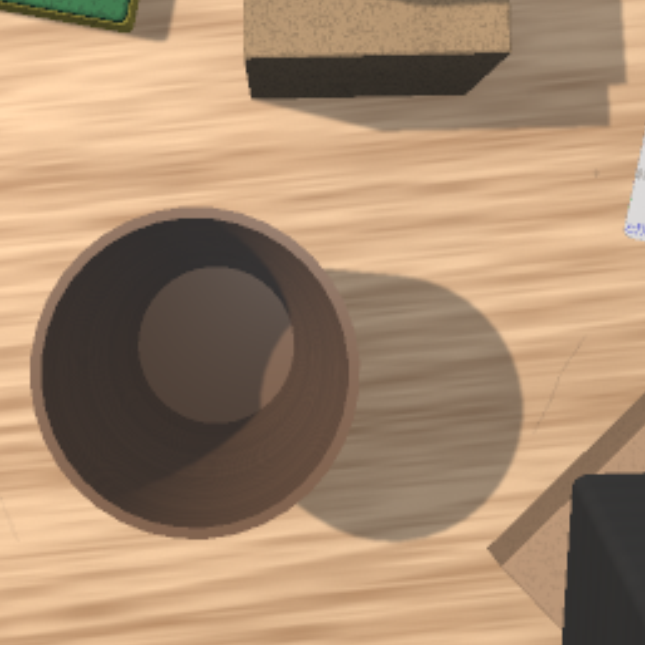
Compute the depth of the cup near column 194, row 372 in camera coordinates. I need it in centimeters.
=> About 40 centimeters from the camera.
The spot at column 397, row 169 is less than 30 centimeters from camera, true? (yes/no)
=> No
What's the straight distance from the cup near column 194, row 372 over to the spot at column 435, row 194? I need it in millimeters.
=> Straight line: 110 millimeters.
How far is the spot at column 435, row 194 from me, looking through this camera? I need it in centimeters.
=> The spot at column 435, row 194 sits about 41 centimeters away.
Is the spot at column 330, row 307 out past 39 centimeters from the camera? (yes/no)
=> No
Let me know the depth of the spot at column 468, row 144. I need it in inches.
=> Roughly 16 inches.
